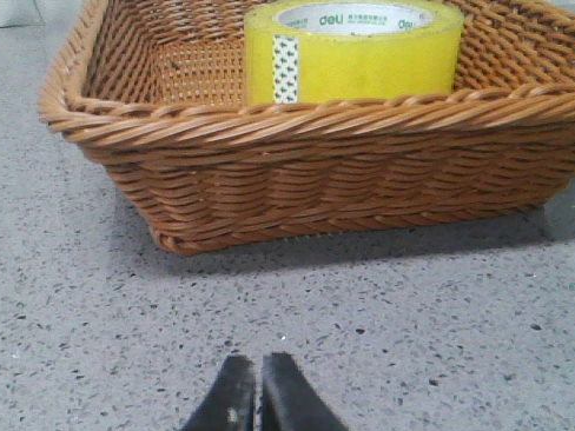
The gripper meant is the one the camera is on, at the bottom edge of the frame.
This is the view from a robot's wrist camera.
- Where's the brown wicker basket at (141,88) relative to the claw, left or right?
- Left, that's it.
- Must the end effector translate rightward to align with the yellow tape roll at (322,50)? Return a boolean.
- True
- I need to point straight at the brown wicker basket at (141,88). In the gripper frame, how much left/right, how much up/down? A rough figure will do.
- It's 6 cm to the left and 5 cm up.
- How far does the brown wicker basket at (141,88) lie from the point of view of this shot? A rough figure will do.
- Roughly 33 cm.
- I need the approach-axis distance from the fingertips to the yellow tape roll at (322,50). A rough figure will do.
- The yellow tape roll at (322,50): 18 cm.
